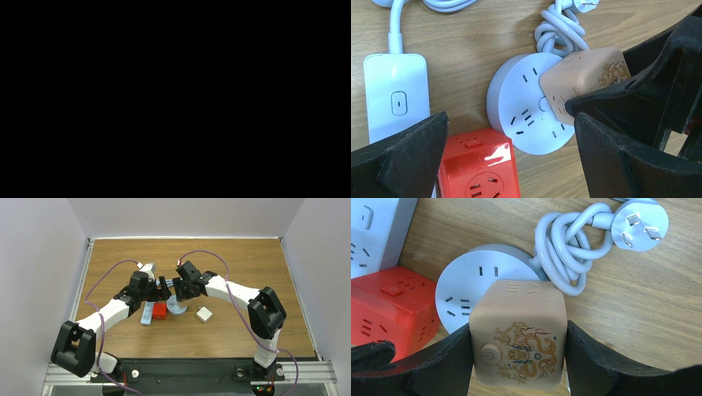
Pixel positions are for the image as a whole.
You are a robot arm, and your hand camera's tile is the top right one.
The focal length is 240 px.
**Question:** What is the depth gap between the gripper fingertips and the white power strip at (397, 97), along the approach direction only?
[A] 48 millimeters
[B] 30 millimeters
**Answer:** B

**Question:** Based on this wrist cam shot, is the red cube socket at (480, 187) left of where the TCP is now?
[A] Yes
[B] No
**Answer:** A

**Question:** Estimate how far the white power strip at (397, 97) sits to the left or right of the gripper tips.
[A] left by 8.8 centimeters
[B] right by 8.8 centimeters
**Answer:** A

